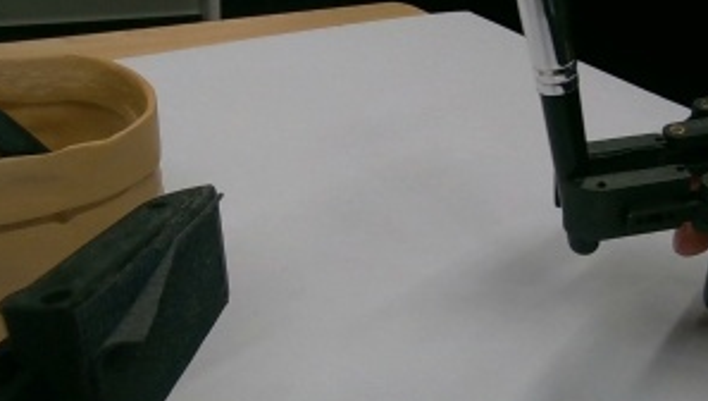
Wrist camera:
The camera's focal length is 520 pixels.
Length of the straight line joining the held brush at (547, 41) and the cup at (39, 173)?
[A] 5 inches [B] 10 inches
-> A
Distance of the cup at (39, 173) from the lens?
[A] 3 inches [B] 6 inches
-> B
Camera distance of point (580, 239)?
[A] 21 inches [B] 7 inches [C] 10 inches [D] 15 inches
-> B
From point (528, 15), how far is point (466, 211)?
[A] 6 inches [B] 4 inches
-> A
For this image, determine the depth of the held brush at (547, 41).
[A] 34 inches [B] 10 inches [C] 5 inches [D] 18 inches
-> C
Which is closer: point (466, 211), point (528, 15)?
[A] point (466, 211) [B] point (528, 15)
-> B
